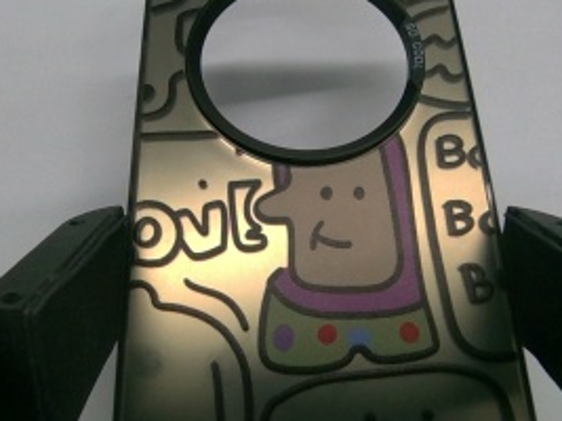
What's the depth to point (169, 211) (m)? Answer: About 0.087 metres from the camera.
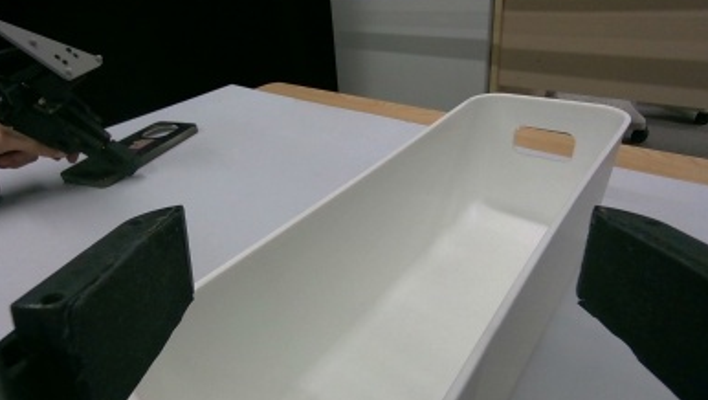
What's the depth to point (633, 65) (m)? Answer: About 1.198 metres from the camera.
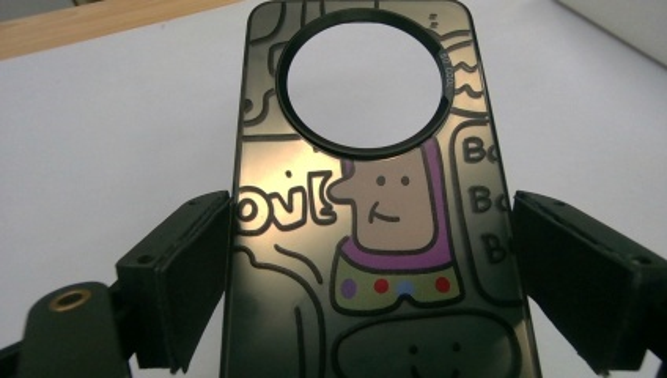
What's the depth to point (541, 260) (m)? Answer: About 0.079 metres from the camera.
